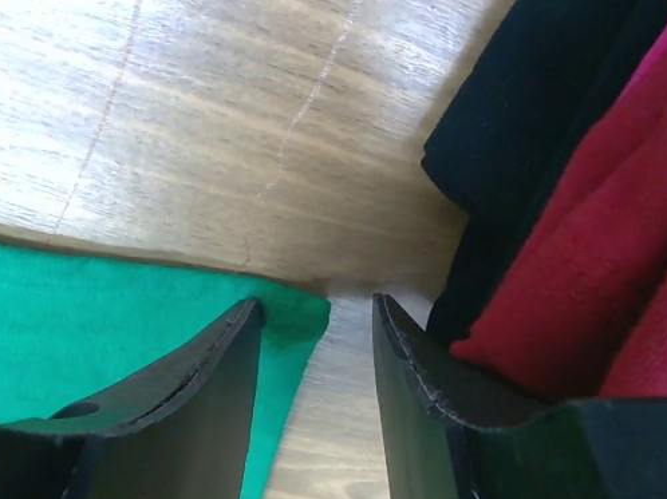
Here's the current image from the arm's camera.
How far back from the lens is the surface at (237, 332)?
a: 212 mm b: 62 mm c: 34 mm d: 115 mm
d
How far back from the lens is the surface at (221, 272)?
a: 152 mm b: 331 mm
a
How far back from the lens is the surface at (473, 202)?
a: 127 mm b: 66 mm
a
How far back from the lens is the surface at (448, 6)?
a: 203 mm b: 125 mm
b
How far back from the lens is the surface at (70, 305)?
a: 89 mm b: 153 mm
b
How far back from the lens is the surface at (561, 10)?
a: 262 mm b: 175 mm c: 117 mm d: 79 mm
c
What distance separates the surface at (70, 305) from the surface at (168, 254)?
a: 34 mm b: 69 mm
a
